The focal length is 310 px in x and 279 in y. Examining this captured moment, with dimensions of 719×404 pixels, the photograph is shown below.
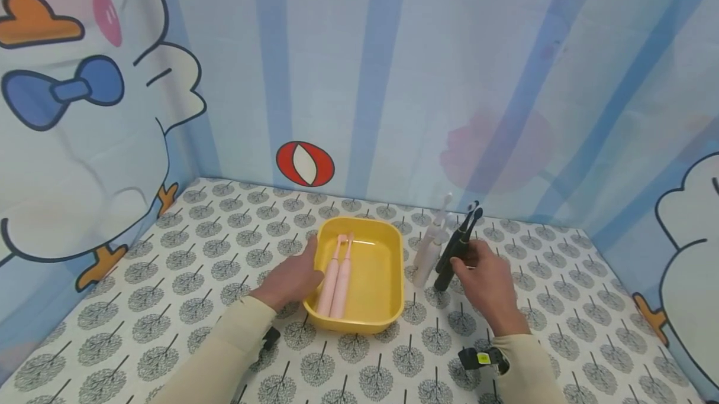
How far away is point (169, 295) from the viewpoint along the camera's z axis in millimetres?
518

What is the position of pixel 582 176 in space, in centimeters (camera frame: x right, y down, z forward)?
(49.7, -6.3, 67.1)

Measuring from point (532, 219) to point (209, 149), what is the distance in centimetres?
81.6

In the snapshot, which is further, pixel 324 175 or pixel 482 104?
pixel 324 175

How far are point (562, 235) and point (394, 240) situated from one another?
46.2 centimetres

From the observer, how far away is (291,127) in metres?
0.664

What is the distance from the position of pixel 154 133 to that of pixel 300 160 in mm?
288

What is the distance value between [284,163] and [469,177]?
0.437 m

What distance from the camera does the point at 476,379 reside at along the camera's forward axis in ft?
1.529

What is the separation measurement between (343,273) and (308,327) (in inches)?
4.56

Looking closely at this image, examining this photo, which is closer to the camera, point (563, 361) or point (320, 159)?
point (563, 361)

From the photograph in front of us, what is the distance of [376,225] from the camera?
64.1cm

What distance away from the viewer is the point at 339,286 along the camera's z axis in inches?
21.41

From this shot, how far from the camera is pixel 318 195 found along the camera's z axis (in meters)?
0.767

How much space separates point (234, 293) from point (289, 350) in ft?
0.481

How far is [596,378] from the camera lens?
1.595ft

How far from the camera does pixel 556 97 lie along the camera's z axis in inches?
22.37

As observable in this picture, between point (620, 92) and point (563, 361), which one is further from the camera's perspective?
point (620, 92)

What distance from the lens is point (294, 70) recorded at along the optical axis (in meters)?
0.575

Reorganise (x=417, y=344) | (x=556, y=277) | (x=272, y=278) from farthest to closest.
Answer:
(x=556, y=277) > (x=417, y=344) > (x=272, y=278)

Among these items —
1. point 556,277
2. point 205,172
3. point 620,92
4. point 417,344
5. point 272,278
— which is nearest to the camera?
point 272,278

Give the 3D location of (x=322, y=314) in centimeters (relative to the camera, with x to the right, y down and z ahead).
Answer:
(-5.9, 20.0, 49.7)

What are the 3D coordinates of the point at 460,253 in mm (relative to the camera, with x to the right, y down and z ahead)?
(170, 95, 512)
